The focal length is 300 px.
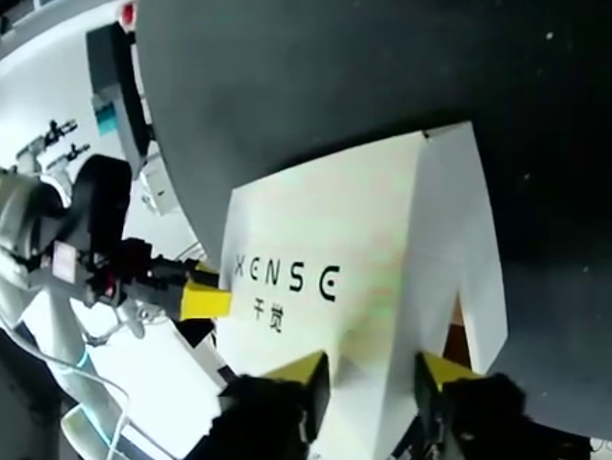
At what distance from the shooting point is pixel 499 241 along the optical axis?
0.429 ft

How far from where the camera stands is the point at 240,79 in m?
0.249

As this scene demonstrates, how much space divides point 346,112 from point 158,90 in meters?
0.501

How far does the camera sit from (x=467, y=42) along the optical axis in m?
0.097

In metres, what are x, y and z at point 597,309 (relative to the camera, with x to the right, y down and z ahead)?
(0.149, 0.042, 0.092)

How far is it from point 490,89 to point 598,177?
0.205 ft

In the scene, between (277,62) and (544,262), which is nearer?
(544,262)

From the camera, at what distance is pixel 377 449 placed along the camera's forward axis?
3.50 inches

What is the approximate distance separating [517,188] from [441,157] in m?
0.050

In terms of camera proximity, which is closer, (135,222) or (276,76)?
(276,76)

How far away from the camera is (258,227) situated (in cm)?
20.0

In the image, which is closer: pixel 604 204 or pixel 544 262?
pixel 604 204

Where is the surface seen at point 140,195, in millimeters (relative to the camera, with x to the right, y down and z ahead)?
(-1775, -365, 2750)

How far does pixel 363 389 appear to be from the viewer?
0.096 metres

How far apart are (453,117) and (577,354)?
16.2cm

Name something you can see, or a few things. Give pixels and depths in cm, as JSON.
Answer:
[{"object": "lid", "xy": [348, 288], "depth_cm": 11.0}]

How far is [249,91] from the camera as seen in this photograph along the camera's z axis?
24.6 centimetres

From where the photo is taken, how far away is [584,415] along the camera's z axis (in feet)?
0.365
